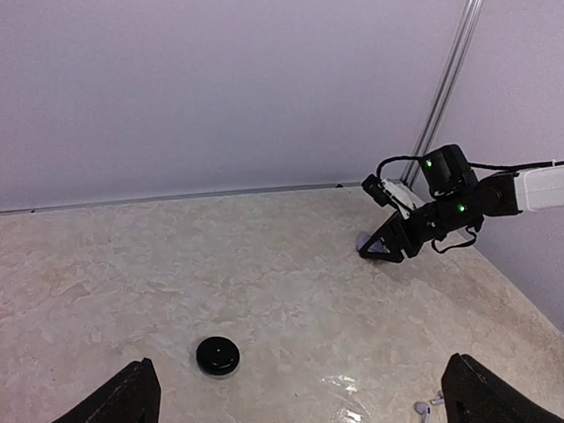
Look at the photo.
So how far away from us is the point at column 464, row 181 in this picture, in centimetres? 45.9
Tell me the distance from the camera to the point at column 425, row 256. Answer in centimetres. 64.1
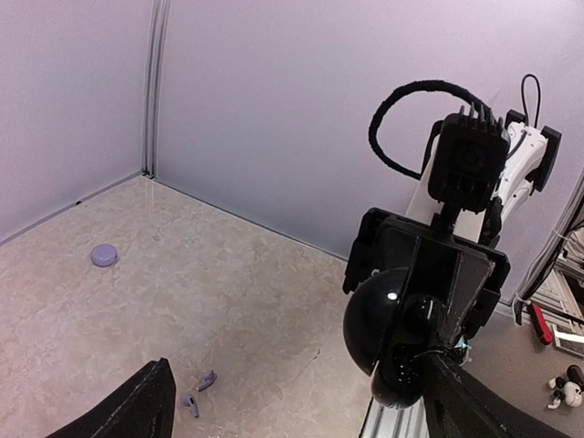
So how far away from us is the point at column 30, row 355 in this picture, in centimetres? 31.2
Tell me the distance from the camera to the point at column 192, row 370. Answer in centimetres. 37.9
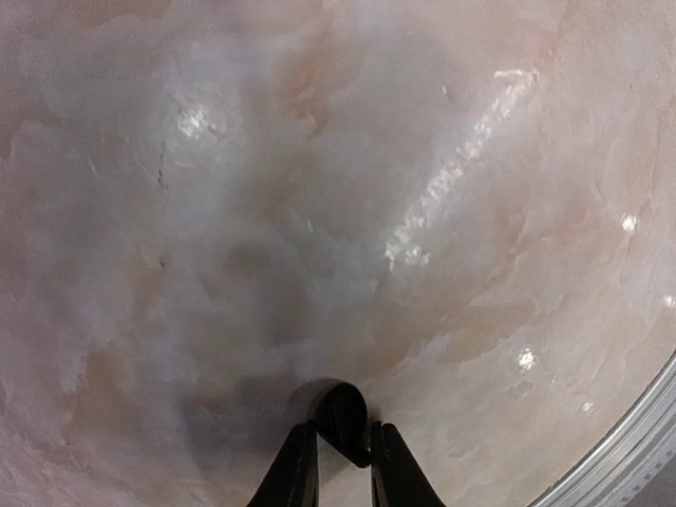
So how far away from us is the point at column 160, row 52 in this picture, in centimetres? 5.9
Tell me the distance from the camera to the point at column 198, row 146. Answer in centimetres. 6.6
